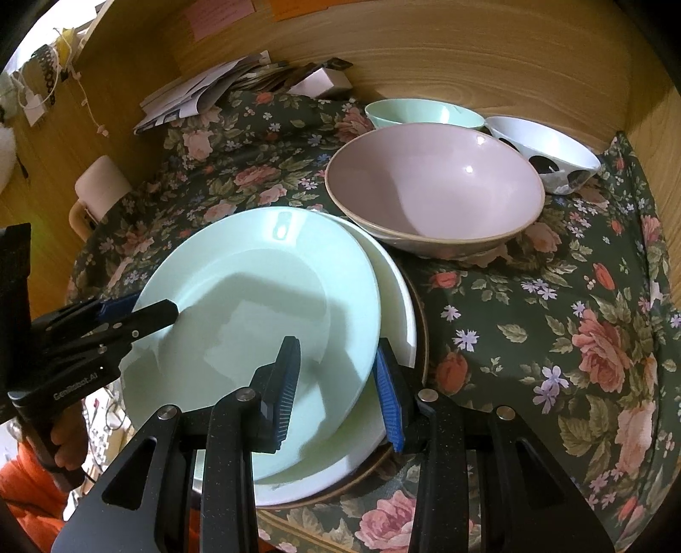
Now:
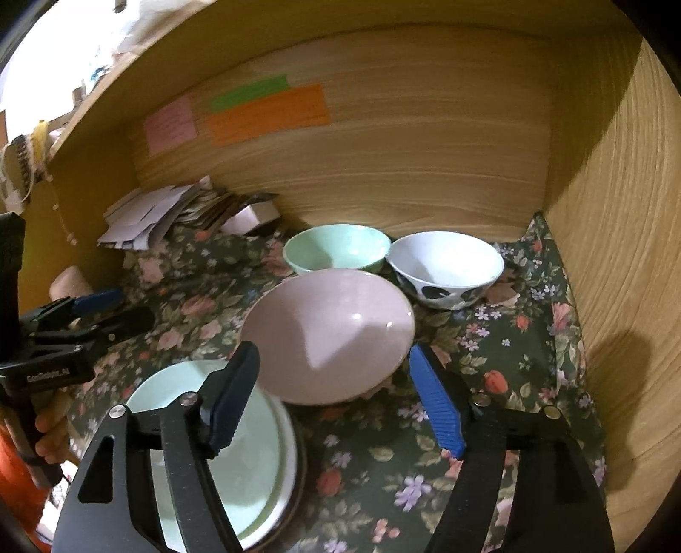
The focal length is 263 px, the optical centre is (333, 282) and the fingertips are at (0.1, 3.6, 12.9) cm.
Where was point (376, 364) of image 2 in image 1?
[499, 221]
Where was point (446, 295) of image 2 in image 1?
[554, 171]
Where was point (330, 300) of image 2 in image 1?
[431, 155]
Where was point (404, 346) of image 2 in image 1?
[531, 207]
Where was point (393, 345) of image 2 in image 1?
[517, 206]
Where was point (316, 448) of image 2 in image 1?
[433, 323]
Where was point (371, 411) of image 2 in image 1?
[493, 280]
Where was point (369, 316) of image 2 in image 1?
[483, 174]
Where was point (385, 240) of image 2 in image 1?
[475, 115]
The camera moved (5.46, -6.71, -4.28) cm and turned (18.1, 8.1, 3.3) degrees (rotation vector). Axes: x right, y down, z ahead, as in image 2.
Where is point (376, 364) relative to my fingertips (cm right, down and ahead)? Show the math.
Same point in image 1: (499, 221)
Lens distortion: too large to triangulate
Estimated depth: about 23.1 cm
Right of the camera: about 4.0 cm
Down from the camera: about 7.6 cm
Offset = (right, down, depth) - fingertips = (4.0, 7.6, 23.1) - (0.1, 3.6, 12.9) = (3.9, 4.0, 10.2) cm
Would closing now pinch that exact spot? no
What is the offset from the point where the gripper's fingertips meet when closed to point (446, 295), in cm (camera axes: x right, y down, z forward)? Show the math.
Same point in image 1: (554, 171)
Lens distortion: too large to triangulate
Estimated depth: about 25.4 cm
Right of the camera: about 11.7 cm
Down from the camera: about 1.4 cm
Offset = (right, down, depth) - fingertips = (11.7, 1.4, 25.4) - (0.1, 3.6, 12.9) = (11.6, -2.2, 12.5) cm
Would closing now pinch that exact spot? no
